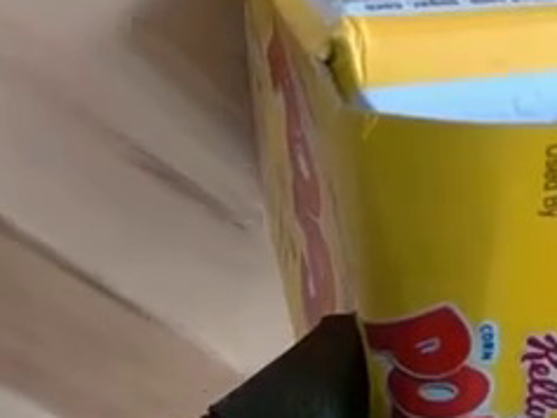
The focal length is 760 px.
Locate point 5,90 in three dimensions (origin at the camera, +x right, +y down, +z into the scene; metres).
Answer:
(-0.064, -0.028, 0.197)

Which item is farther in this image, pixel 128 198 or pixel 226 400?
pixel 128 198

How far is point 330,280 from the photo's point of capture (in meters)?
0.11

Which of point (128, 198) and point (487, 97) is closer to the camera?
point (487, 97)

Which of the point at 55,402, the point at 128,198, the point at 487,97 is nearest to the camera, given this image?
the point at 487,97

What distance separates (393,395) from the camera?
0.275ft

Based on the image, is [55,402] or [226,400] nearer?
[226,400]

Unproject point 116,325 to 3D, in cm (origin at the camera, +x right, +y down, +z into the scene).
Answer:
(-4.5, 3.3, 22.8)

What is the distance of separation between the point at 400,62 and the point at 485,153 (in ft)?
0.04

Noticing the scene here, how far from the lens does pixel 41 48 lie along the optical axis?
0.19 metres

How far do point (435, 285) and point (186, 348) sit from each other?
0.546 ft

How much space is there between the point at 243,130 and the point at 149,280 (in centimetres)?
5.1

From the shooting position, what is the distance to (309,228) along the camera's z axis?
0.12 m

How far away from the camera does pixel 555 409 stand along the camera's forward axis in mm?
82

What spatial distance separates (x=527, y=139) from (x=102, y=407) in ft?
0.65

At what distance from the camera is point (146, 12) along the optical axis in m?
0.19

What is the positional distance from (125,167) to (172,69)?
0.03 metres

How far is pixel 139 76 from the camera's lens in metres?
0.20

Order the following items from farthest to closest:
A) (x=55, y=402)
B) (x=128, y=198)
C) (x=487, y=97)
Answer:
(x=55, y=402)
(x=128, y=198)
(x=487, y=97)

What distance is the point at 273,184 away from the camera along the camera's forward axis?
170 mm

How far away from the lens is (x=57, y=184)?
208 millimetres

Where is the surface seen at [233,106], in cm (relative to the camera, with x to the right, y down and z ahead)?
(-1.1, -2.7, 20.4)

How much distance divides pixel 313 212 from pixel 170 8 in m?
0.10
